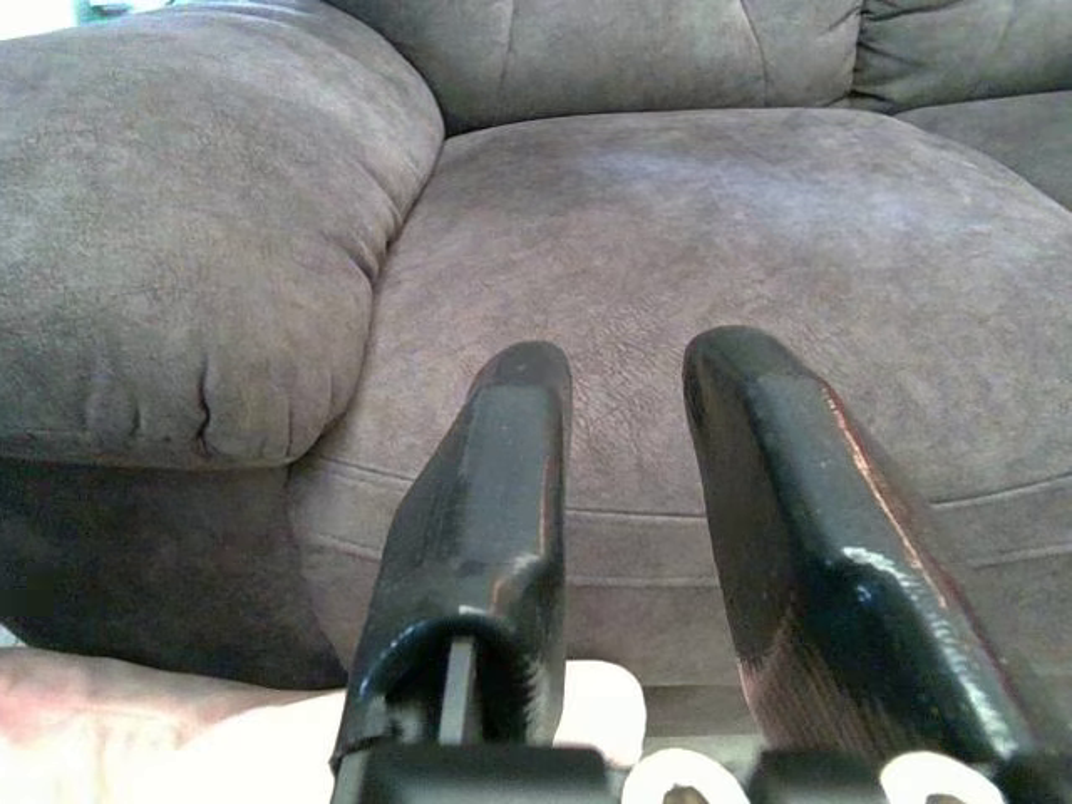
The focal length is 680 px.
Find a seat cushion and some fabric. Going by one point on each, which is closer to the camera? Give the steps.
Seat cushion: at (858, 235), depth ≈ 41.1 cm
Fabric: at (499, 59), depth ≈ 66.2 cm
Comparison: 41.1 < 66.2
Answer: seat cushion
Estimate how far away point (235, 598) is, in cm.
38.7
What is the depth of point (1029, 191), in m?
0.486
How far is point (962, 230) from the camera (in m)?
0.418
